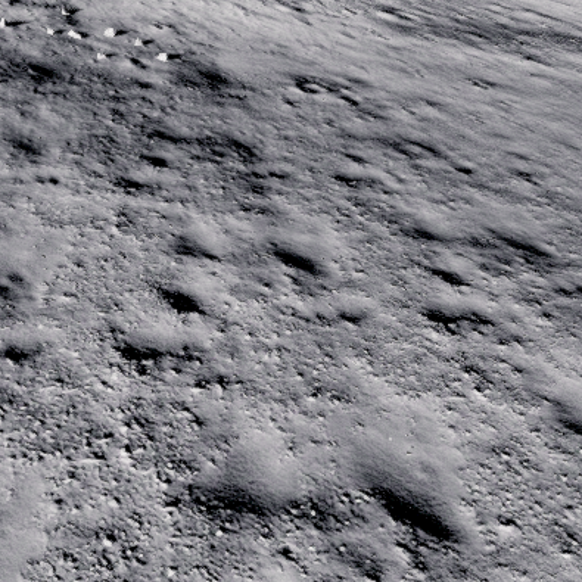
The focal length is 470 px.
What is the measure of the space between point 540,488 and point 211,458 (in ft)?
11.3

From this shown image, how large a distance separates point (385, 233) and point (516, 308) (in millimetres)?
2498

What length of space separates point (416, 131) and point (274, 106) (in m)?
3.52

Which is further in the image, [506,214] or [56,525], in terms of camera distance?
[506,214]

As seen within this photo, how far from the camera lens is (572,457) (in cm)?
501

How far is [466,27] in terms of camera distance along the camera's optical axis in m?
21.8

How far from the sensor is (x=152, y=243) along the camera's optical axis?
739 centimetres

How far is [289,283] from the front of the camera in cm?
697

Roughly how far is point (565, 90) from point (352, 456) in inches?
641

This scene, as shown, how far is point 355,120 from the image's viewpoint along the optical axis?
12.3 m

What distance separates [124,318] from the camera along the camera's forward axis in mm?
6057

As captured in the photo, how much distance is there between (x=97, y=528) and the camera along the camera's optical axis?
3.94 meters

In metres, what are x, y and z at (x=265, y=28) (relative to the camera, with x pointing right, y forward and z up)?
(-0.85, 18.11, 9.00)

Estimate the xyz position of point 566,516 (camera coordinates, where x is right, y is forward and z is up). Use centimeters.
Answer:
(279, 443, -229)

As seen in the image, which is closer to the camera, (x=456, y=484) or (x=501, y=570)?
(x=501, y=570)

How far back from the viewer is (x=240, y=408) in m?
5.11

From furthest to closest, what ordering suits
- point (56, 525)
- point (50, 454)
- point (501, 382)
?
point (501, 382) → point (50, 454) → point (56, 525)

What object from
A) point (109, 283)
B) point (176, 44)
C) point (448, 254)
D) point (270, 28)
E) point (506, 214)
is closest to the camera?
point (109, 283)

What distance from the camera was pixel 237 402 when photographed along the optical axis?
17.0 feet

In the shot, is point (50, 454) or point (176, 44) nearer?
point (50, 454)

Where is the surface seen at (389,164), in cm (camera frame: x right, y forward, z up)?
(212, 1052, 261)

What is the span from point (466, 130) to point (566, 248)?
5178mm

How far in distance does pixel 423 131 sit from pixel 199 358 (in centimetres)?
912
